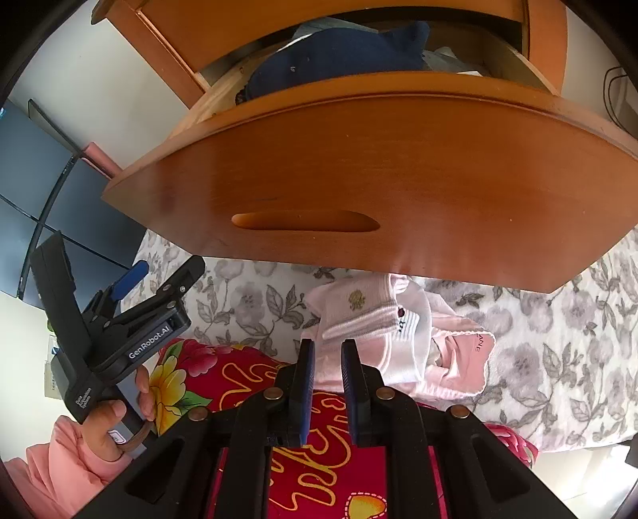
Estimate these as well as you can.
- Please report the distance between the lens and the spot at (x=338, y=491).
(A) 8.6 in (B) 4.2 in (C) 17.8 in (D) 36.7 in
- (B)
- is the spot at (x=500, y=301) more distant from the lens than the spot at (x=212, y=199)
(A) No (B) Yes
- (B)
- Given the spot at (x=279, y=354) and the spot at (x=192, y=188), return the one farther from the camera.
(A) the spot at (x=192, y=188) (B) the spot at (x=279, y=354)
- (B)
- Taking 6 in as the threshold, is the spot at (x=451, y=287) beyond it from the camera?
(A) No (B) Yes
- (B)
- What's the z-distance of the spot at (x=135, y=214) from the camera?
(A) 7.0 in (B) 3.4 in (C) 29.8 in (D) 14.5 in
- (A)
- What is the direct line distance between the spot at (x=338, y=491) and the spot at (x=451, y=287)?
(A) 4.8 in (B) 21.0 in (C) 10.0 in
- (C)
